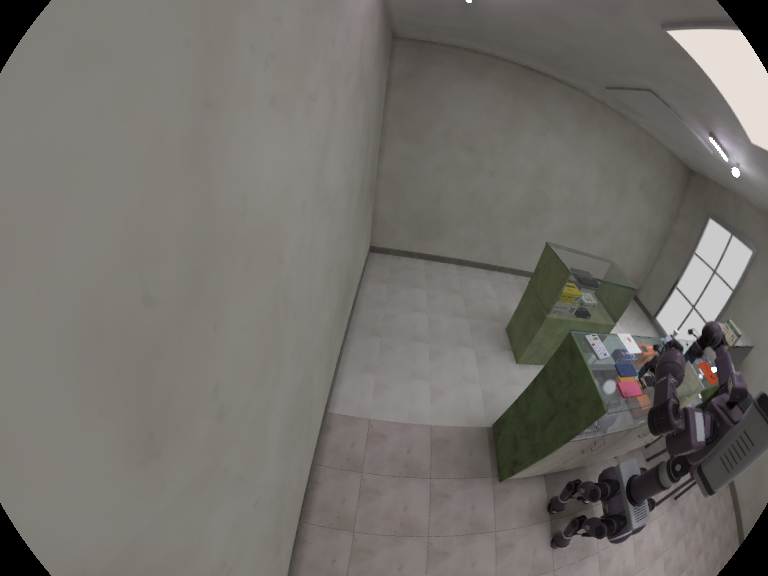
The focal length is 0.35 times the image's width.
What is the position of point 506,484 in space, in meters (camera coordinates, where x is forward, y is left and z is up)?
(1.261, -0.795, -1.276)

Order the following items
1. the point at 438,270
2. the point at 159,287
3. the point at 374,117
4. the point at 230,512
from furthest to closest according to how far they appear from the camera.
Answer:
the point at 438,270 → the point at 374,117 → the point at 230,512 → the point at 159,287

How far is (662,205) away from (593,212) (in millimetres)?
1538

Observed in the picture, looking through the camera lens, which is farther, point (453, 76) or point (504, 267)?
point (504, 267)

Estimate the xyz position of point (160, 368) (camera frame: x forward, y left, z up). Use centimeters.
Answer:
(25.7, 30.1, -10.9)

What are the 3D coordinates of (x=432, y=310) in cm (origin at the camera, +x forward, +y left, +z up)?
(259.1, -48.0, -22.3)

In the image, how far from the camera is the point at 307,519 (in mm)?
1034

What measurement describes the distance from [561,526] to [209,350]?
2.143 meters

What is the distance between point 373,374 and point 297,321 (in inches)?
47.54

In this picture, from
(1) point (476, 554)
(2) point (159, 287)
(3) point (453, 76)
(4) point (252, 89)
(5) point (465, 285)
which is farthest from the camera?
(5) point (465, 285)

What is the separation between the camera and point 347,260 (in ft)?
5.775

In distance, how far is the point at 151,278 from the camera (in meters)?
0.237

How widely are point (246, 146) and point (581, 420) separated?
141.6 centimetres

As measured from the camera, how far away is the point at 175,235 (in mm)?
271

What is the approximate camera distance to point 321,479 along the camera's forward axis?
1252mm

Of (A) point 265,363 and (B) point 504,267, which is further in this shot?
(B) point 504,267

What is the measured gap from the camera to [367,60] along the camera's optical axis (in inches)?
44.40

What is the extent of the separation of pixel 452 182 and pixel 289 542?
3.313 meters

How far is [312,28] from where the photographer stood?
441mm

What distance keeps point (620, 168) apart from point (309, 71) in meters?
3.782

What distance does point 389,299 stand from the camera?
2.658 meters

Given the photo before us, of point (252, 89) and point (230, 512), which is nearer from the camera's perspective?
point (252, 89)

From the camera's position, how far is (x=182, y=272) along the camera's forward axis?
0.297 metres
